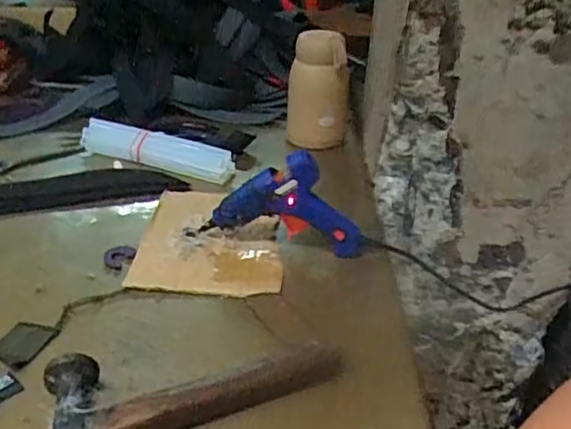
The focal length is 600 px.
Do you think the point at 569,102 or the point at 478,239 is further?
the point at 478,239

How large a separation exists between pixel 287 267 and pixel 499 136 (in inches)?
9.22

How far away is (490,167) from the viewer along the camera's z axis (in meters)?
0.575

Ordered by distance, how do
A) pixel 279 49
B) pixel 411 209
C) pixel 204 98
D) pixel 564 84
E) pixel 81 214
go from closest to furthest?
pixel 564 84 → pixel 81 214 → pixel 411 209 → pixel 204 98 → pixel 279 49

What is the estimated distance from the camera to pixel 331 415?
39.0 centimetres

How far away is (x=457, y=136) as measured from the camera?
22.05 inches

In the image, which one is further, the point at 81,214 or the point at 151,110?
the point at 151,110

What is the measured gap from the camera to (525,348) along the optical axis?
0.684 metres

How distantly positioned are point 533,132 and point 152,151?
40.4 centimetres

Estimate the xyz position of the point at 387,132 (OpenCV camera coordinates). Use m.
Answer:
(0.107, -0.087, 0.636)

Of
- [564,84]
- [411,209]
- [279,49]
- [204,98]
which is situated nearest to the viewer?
[564,84]

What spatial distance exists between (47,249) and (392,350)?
0.307 m

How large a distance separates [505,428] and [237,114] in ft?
1.751

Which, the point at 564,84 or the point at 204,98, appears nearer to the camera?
the point at 564,84

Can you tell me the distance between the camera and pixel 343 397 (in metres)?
0.404

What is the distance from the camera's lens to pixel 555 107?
21.14 inches

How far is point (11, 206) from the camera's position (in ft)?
1.918

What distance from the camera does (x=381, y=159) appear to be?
664mm

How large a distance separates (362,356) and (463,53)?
0.278m

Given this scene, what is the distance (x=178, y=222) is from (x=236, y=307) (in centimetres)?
12.7

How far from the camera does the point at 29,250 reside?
0.527 metres

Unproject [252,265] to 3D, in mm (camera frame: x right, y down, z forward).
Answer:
(-29, 45, 525)

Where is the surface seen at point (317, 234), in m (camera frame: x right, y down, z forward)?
(0.029, 0.018, 0.539)
